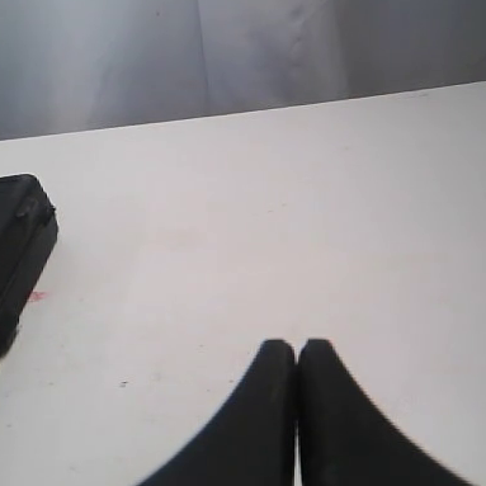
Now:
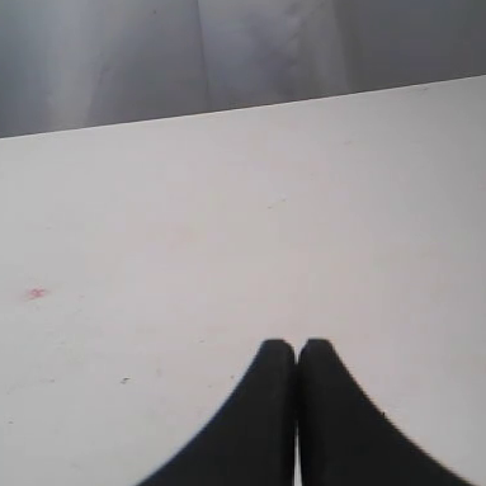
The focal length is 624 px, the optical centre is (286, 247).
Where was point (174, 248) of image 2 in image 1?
[175, 251]
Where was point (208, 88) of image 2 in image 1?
[210, 91]
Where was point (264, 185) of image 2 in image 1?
[265, 189]
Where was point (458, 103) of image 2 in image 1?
[459, 109]
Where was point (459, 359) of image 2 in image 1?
[459, 365]
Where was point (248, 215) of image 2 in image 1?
[248, 218]
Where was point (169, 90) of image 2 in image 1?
[170, 93]
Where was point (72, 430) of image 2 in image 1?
[72, 433]
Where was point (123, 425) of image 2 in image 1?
[123, 428]
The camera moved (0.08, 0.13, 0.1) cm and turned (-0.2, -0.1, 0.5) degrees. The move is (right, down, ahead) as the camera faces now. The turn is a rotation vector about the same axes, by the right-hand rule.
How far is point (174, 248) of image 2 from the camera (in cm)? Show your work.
Same point in image 1: (175, 251)
Lens distortion: small
Corrected for the turn = (175, 251) rotated by (0.2, 0.1, -0.5) degrees = (176, 250)
Disparity in x = 176 - 174 = 2 px, too small to triangulate
Depth by eye: about 47.7 cm
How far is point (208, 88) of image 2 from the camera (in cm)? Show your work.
Same point in image 1: (210, 91)
Lens distortion: small
Corrected for the turn = (210, 91) rotated by (0.2, 0.1, -0.5) degrees = (210, 89)
Disparity in x = 210 - 208 = 2 px, too small to triangulate
Depth by eye: about 83.5 cm
